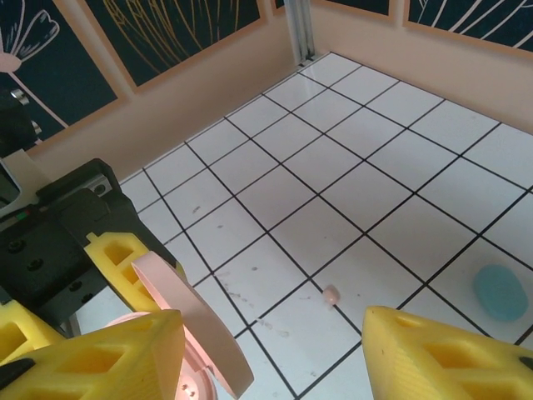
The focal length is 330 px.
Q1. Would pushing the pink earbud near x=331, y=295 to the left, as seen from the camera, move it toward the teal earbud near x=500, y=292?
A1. No

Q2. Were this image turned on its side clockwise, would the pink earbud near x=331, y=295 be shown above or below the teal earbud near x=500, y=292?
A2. Above

